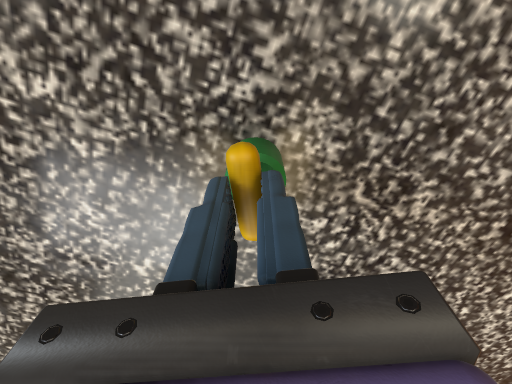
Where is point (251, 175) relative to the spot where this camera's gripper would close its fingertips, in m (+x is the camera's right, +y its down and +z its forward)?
(0.002, -0.011, -0.012)

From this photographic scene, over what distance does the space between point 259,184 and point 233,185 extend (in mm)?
14

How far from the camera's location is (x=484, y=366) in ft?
1.10

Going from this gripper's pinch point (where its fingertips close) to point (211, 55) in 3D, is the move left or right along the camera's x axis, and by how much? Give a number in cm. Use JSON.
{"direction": "left", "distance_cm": 2.3}

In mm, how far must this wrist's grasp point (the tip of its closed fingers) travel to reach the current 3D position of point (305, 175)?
70

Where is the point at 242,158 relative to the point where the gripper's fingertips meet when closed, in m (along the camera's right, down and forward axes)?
(-0.002, -0.019, -0.017)

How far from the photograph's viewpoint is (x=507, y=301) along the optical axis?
27.9cm

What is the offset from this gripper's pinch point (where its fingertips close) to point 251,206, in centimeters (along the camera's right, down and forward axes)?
(0.2, 0.6, -0.4)

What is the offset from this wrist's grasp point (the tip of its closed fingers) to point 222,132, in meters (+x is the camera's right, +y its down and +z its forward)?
(-0.019, -0.044, 0.037)

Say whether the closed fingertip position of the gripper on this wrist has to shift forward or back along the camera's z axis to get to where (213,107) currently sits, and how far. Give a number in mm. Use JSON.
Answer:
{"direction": "forward", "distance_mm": 29}

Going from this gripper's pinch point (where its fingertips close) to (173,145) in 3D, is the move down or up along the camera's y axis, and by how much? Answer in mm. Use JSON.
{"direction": "up", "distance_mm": 35}

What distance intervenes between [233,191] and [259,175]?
0.056ft

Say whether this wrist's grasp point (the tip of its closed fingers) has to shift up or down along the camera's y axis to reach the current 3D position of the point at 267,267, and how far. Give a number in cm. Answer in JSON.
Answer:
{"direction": "down", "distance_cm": 2.1}

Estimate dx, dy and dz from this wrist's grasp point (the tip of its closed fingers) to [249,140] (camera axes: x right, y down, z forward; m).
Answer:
(0.000, -0.037, 0.034)

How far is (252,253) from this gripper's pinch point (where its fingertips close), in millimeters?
106

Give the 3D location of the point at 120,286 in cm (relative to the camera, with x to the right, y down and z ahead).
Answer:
(-13.1, 9.1, 26.5)

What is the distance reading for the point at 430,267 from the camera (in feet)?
0.84

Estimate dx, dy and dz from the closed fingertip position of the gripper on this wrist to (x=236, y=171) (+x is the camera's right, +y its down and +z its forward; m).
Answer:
(-0.006, -0.012, -0.014)

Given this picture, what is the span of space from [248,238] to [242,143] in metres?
0.06

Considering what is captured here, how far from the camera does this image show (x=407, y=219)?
228 millimetres
